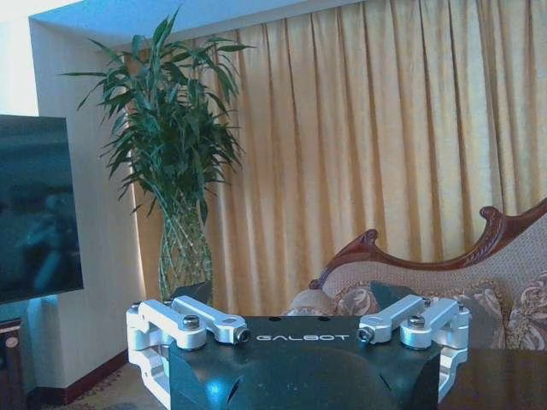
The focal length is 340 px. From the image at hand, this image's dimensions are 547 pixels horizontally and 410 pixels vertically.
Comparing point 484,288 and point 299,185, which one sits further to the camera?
point 299,185

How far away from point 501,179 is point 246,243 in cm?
170.4

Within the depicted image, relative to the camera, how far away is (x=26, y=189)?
1.725m

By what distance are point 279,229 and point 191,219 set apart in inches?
30.09

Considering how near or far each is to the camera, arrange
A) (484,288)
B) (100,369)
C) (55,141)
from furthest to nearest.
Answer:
(100,369), (55,141), (484,288)

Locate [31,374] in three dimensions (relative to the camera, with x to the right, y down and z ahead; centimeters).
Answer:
(-143.2, 97.4, 195.7)

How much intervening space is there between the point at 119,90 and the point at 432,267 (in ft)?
6.810

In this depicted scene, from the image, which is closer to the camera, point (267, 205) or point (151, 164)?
point (151, 164)

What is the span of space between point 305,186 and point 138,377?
5.376ft

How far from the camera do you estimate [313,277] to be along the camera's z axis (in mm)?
2395

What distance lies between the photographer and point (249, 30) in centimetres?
241.3

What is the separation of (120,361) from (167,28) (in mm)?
2165

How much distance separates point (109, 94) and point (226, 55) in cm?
88.9

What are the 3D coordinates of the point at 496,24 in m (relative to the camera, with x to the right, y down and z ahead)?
(1.340, -1.121, 2.028)

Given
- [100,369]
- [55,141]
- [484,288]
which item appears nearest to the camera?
[484,288]

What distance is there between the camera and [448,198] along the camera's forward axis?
210.8 cm

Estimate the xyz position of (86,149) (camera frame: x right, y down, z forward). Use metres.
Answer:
(-1.268, -0.397, 2.249)

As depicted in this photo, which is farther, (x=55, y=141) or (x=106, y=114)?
(x=106, y=114)

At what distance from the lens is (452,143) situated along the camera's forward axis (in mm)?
2077

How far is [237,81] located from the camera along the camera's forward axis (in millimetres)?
2443

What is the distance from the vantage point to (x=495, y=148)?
6.678 ft

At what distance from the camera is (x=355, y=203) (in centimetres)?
227.6

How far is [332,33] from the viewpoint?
2.270m
